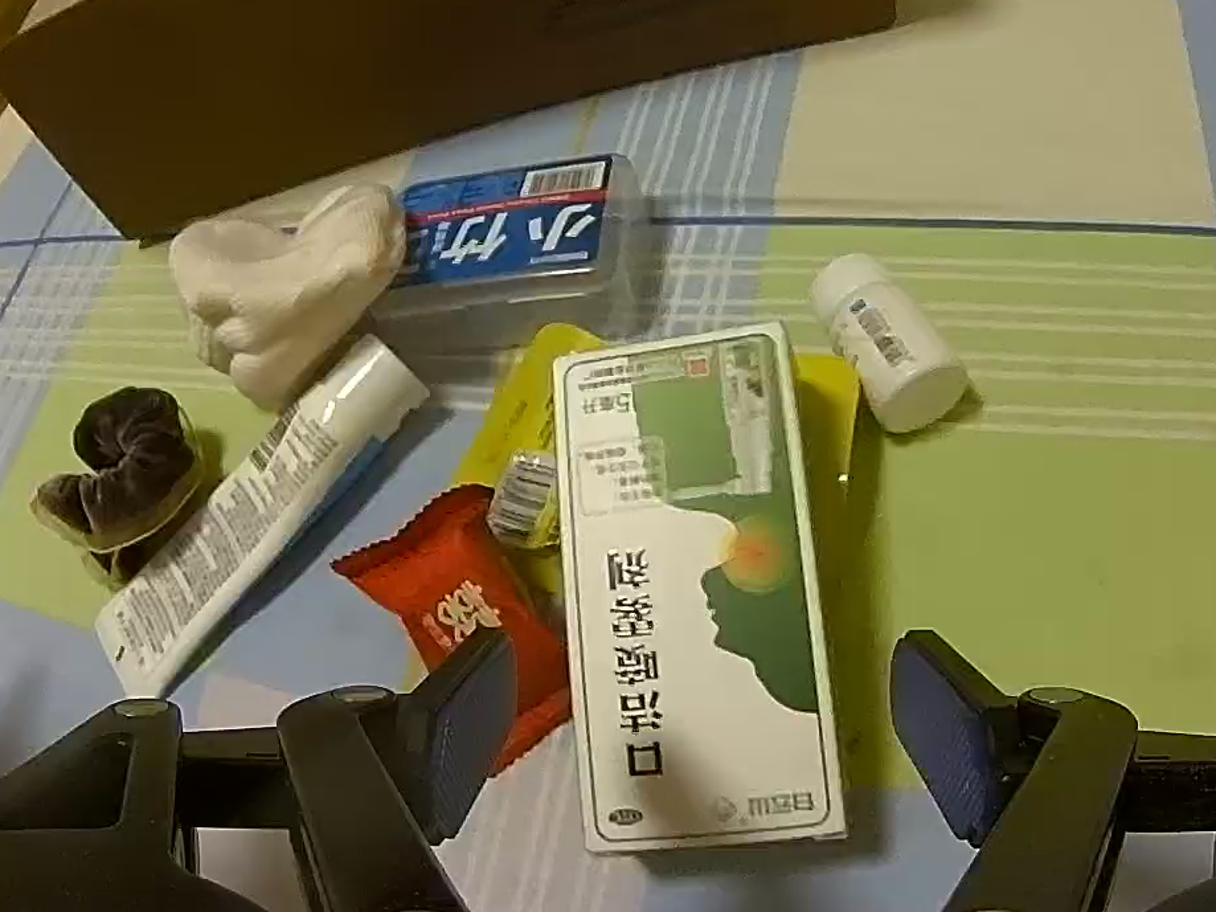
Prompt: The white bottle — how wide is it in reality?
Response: 2.4 centimetres

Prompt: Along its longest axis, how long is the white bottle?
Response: 5.2 centimetres

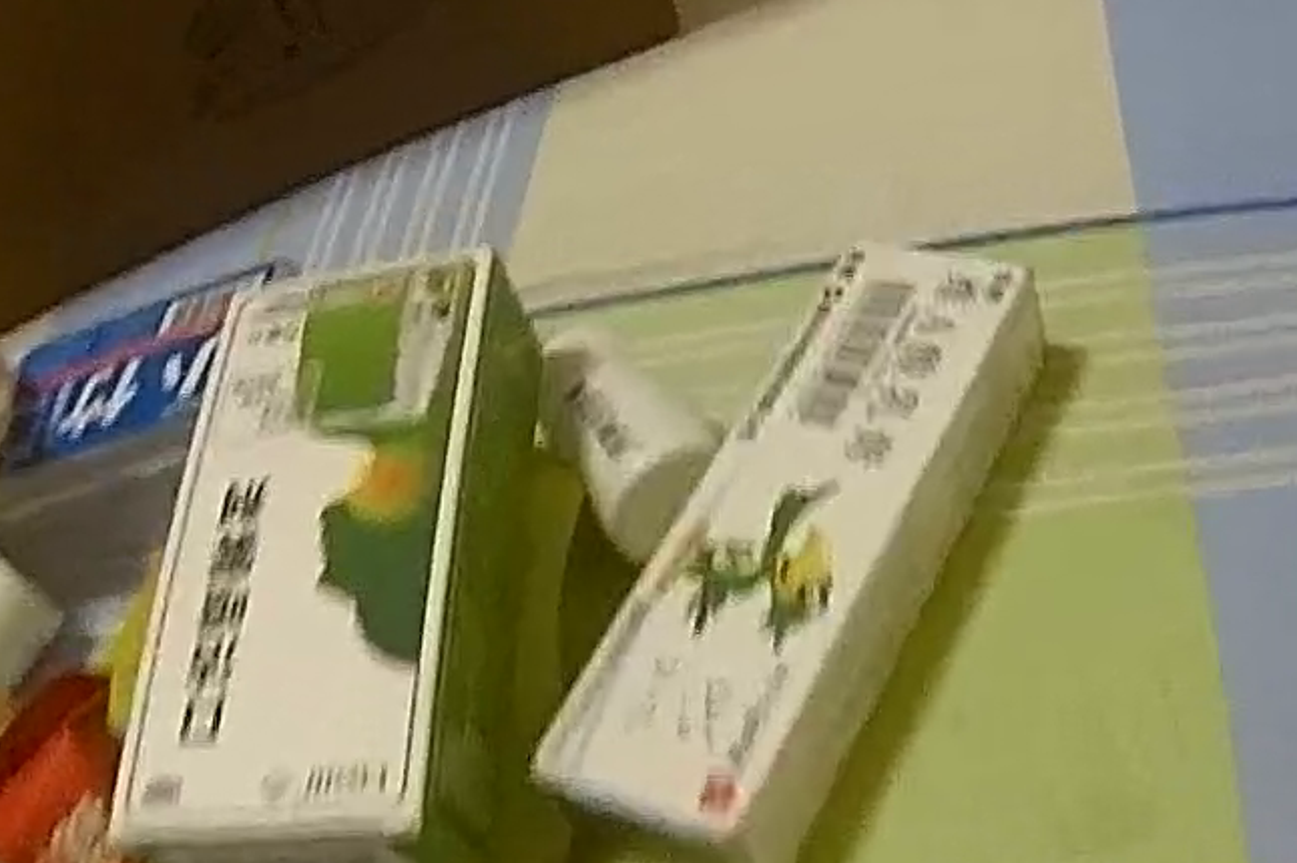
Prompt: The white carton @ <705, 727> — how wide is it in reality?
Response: 4.3 centimetres

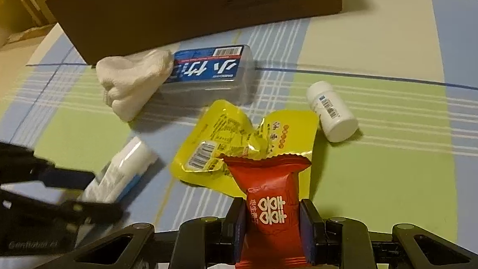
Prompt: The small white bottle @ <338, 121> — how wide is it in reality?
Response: 2.3 centimetres

